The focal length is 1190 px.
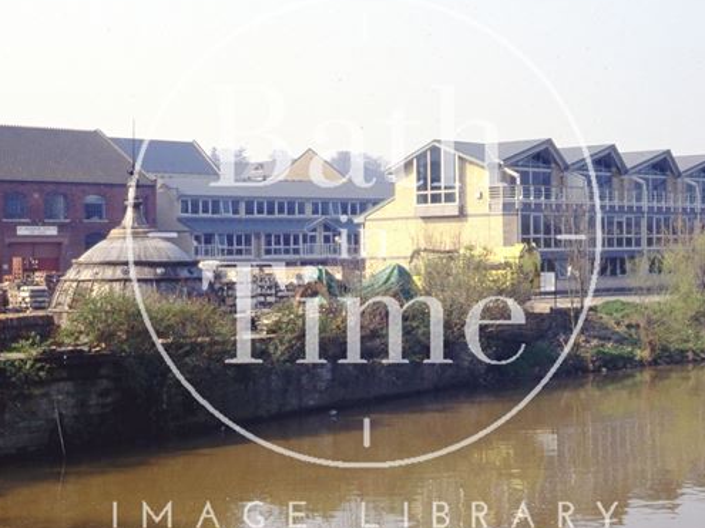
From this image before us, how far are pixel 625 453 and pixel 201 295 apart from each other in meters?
10.2

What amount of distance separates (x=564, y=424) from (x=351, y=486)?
6.95 m

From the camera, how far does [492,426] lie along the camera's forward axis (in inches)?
976

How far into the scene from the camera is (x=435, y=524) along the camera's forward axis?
1751 cm

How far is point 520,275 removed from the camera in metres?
34.2

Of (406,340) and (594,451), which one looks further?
(406,340)

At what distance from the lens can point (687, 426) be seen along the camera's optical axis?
24925 mm

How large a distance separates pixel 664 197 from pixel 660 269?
8.02 m

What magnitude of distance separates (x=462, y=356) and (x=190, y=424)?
347 inches

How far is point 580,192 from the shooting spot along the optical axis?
46.4 m

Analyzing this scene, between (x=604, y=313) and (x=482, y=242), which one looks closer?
(x=604, y=313)

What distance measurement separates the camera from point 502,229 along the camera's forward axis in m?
43.8

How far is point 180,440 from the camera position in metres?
22.8

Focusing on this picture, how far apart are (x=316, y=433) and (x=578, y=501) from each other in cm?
663

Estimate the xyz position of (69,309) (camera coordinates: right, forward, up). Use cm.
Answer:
(-608, 2564, -98)

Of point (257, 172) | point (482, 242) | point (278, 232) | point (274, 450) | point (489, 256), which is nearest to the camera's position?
point (274, 450)

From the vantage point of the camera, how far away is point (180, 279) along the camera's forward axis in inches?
1063

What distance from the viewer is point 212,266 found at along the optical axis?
34290 mm

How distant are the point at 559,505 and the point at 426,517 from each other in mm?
2145

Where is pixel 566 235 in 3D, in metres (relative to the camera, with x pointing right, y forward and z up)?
(7.25, 40.43, 0.97)

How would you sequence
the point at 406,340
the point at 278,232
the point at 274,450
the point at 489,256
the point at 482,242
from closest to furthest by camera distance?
the point at 274,450, the point at 406,340, the point at 489,256, the point at 482,242, the point at 278,232

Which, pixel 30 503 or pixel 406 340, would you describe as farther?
pixel 406 340

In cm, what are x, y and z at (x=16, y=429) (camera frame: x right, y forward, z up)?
(-587, 2093, -289)
